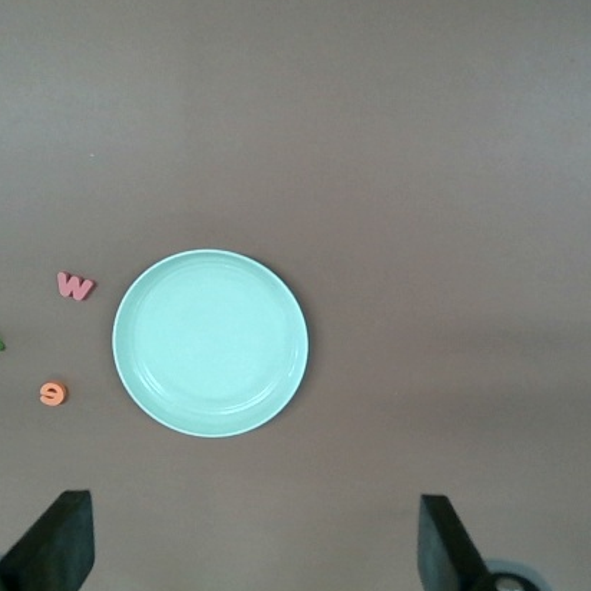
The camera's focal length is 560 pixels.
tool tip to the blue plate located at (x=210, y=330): 16.9 inches
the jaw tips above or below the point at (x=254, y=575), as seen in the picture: above
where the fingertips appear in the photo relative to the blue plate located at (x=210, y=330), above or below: below
